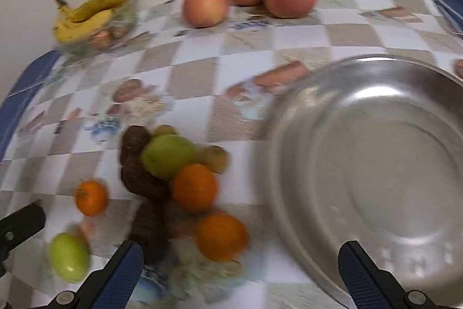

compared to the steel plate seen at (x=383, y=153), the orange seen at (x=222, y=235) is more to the left in this shot.
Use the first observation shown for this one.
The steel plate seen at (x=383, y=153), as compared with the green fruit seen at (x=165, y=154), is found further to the right in the image.
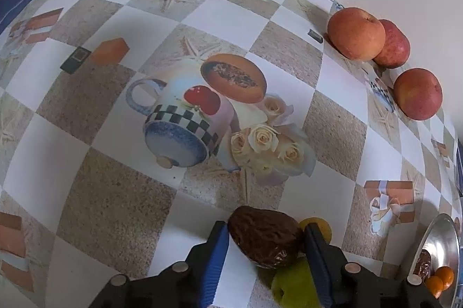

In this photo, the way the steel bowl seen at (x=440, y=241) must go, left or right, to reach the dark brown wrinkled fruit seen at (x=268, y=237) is left.
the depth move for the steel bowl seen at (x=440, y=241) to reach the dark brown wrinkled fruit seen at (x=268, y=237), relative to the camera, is closer
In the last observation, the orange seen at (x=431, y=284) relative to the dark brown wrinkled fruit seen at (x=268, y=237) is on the right.
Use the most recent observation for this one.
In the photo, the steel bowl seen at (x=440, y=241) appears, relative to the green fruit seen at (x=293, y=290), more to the right.
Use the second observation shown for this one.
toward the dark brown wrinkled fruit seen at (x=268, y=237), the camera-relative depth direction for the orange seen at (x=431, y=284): closer
